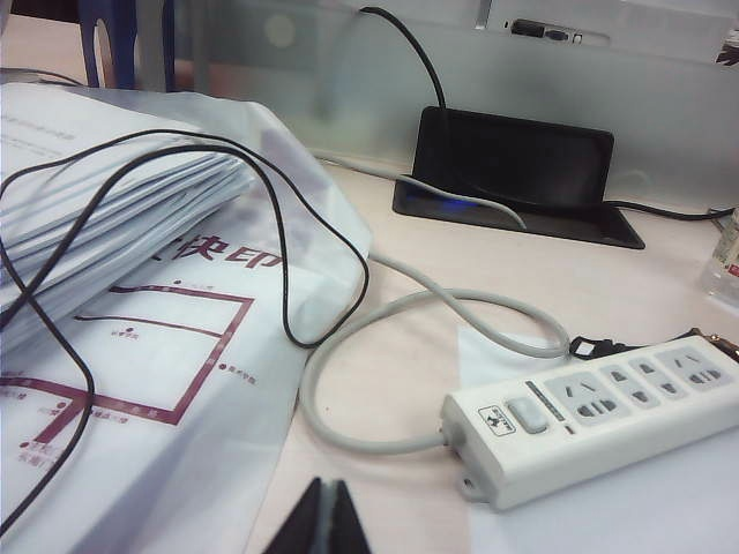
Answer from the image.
Quick one: is the power strip @ 532,435 leftward of the tool tip?
Answer:
no
By how much, and which way, is the grey button @ 524,410 off to the side of the gripper? Roughly is fine.
Answer:
right: 8 centimeters
Ignoring left-right and up-down, how far ahead of the fingers along the gripper's axis is the grey button @ 524,410? Roughly is fine.
Answer:
around 14 centimeters
